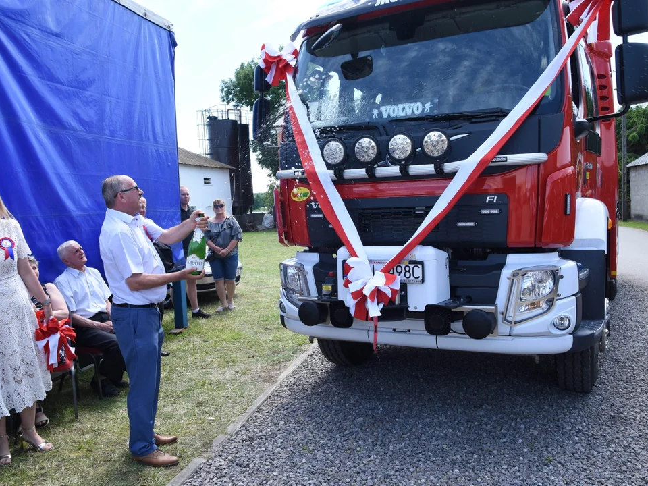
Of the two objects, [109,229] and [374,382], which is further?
[374,382]

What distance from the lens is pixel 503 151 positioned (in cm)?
322

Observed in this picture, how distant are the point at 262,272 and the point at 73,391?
794 cm

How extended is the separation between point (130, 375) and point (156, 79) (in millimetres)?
3868

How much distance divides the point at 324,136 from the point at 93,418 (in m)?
2.81

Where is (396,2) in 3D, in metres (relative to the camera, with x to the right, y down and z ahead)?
(0.52, -1.72, 3.70)

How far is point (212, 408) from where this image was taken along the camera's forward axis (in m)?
4.10

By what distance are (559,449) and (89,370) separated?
4.33m

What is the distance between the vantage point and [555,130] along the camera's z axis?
124 inches

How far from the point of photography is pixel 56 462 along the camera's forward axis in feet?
10.9

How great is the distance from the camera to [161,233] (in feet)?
12.2

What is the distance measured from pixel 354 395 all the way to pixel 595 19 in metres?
3.37

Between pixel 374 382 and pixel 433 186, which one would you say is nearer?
pixel 433 186

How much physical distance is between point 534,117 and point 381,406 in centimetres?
232

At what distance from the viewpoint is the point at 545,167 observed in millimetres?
3173

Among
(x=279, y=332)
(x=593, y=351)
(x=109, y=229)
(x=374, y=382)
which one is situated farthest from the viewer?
(x=279, y=332)

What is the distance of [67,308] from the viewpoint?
4236 mm

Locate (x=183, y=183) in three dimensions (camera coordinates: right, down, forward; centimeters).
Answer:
(-766, -323, 2826)

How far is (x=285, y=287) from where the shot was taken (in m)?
4.09

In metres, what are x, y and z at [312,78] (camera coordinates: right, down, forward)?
(-0.09, -1.30, 4.10)

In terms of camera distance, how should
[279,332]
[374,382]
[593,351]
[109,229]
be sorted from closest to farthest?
[109,229], [593,351], [374,382], [279,332]

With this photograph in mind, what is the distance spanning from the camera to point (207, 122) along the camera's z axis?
35.1m

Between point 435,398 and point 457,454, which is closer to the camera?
point 457,454
